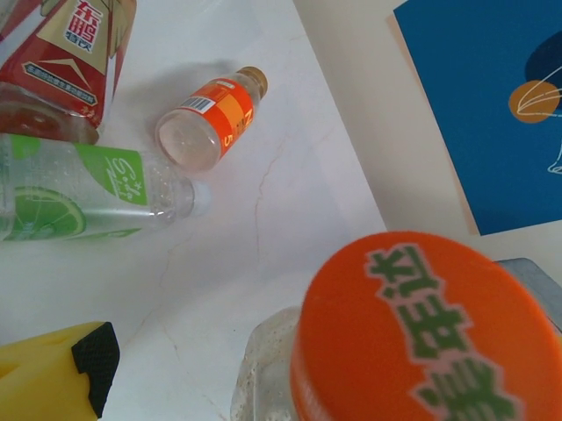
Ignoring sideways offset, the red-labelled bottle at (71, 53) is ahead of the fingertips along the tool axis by 16 centimetres.
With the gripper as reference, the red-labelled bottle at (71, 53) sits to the left.
